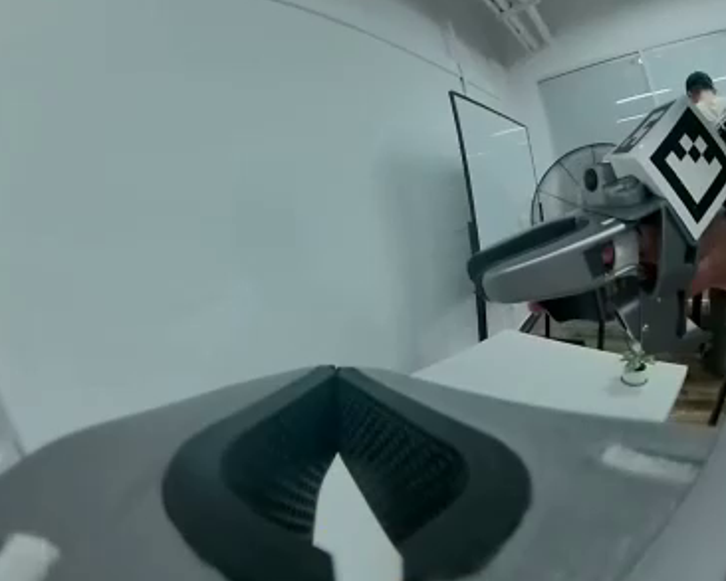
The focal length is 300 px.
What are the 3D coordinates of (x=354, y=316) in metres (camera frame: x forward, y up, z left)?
(1.146, -0.098, 0.033)

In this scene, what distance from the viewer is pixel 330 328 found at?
1.07m

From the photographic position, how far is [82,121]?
458 mm

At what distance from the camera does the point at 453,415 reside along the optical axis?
0.262 feet

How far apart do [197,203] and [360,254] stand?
24.64 inches

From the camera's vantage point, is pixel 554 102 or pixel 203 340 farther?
pixel 554 102

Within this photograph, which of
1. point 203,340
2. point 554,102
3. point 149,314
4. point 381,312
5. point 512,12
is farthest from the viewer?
point 554,102

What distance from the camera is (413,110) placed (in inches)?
52.95

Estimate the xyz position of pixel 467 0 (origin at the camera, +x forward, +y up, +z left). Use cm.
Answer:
(199.0, 272.8, -113.0)

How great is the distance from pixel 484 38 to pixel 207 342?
334.2 cm

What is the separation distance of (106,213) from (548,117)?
3.44m

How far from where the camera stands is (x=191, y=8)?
562 millimetres

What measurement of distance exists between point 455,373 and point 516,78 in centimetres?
316.2

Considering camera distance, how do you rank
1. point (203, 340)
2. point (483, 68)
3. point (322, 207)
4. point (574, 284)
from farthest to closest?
point (483, 68)
point (322, 207)
point (203, 340)
point (574, 284)

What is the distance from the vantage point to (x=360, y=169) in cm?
111.2

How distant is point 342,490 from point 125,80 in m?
1.06

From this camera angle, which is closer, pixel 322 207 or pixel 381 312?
pixel 322 207

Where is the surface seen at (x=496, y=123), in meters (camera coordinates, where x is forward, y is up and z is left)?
(1.379, 0.856, -0.748)

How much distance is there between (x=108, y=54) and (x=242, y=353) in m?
0.93

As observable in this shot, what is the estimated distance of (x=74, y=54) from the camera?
1.277 ft

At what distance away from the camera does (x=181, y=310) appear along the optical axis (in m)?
0.72

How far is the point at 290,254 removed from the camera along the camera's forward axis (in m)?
0.93

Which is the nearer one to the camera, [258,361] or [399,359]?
[258,361]
